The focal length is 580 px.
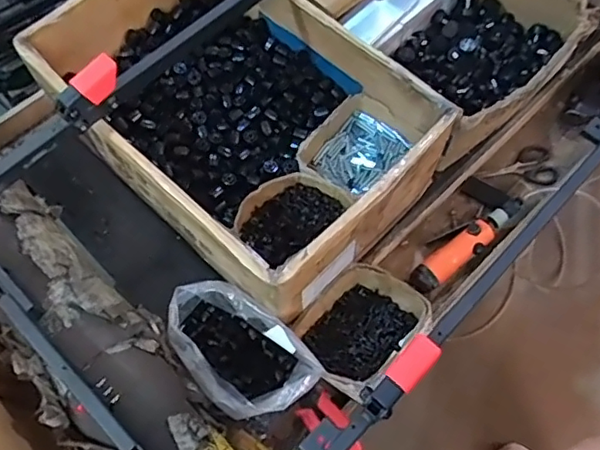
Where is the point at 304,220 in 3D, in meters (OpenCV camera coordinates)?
(0.006, -0.006, 0.805)

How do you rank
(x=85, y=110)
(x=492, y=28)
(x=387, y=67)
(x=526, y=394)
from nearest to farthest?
(x=85, y=110) → (x=387, y=67) → (x=492, y=28) → (x=526, y=394)

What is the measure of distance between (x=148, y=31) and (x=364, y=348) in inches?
23.91

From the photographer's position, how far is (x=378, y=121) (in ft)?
2.908

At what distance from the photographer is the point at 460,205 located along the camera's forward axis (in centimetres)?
92.6

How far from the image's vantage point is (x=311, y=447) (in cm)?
53.9

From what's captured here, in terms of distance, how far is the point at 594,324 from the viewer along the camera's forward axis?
1.486 metres

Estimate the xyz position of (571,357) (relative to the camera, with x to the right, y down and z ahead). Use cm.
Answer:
(69.9, 34.0, 150.1)

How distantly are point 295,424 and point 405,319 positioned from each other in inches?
8.03

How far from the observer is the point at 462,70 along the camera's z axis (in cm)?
95.3

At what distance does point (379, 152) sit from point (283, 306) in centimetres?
30.0

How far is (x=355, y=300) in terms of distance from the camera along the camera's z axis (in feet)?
2.688

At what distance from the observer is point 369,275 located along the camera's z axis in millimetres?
803

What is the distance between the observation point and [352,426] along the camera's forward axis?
53.8cm

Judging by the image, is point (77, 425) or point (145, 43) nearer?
point (77, 425)

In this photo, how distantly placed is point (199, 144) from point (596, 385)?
1224mm

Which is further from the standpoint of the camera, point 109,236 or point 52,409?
point 109,236

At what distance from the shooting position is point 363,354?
76.9cm

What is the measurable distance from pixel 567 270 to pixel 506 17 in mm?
754

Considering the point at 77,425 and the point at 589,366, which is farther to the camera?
the point at 589,366

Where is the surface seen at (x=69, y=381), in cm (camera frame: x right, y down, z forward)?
(-22.1, 14.9, 55.8)

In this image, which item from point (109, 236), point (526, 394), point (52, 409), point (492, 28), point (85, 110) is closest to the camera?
point (52, 409)

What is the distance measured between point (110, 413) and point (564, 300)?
1259mm
